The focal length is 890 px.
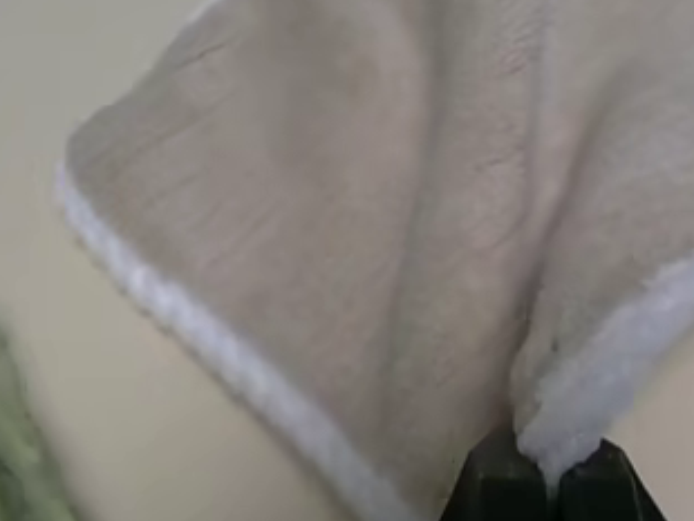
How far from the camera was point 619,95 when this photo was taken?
0.177m

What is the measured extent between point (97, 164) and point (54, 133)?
0.037 meters

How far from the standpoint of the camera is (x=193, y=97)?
0.225 metres

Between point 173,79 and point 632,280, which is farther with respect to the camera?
point 173,79

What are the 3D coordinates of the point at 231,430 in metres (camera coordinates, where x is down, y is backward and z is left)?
(0.040, -0.208, 0.027)

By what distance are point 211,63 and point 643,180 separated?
0.371ft

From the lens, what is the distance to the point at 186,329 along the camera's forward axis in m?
0.214

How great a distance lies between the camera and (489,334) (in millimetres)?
158

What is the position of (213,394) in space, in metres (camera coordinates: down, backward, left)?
(0.033, -0.214, 0.031)

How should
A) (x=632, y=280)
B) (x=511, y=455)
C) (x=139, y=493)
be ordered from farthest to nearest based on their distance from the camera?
(x=139, y=493) → (x=632, y=280) → (x=511, y=455)

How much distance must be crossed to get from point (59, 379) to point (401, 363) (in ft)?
0.331

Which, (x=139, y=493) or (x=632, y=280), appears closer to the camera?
(x=632, y=280)

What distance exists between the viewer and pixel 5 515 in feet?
0.605

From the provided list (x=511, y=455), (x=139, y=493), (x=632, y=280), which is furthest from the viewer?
(x=139, y=493)

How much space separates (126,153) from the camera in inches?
8.91

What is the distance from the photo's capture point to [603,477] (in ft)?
0.307

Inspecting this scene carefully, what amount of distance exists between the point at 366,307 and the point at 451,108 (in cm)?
4.5

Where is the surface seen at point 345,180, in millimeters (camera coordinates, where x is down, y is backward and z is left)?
(-17, -195, 0)

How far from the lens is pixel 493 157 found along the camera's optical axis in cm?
17.5

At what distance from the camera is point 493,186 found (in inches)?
6.76

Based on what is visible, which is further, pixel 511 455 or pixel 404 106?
pixel 404 106

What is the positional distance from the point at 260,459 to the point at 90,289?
0.069m

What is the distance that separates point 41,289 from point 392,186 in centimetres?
10.5
